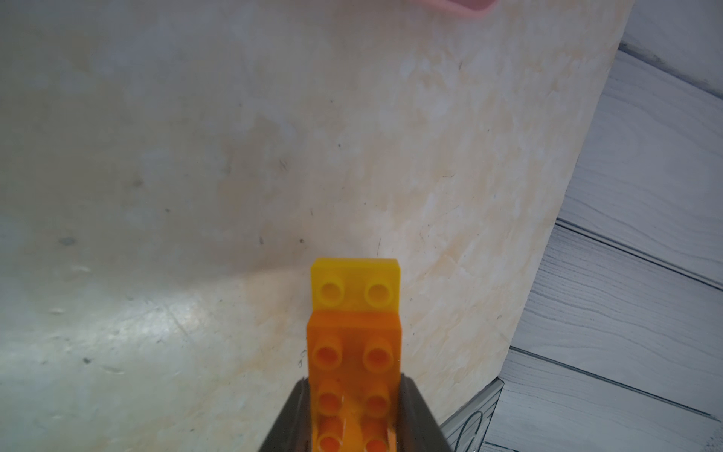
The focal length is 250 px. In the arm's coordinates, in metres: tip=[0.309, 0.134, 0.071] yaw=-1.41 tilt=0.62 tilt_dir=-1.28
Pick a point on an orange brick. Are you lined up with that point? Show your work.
Orange brick: pixel (354, 344)
Spot straight below the gripper: (357, 383)
Offset right in the picture ≈ -0.004 m
Offset up in the picture ≈ 0.023 m
Picture right, in the arm's axes = (cos(yaw), sin(yaw)) = (cos(-1.41), sin(-1.41)) = (0.160, -0.987)
Picture up, in the arm's axes = (-sin(yaw), cos(yaw)) = (0.987, 0.160)
Move = offset right × picture right + offset up × picture up = -0.004 × (0.160, -0.987) + 0.023 × (0.987, 0.160) = (0.022, 0.008) m
New position = tip + move = (0.309, 0.134) + (0.022, 0.008) = (0.331, 0.142) m
Distance to move = √(0.022² + 0.008²) = 0.023 m
Lined up (within 0.02 m)? 0.023 ≥ 0.02, so no
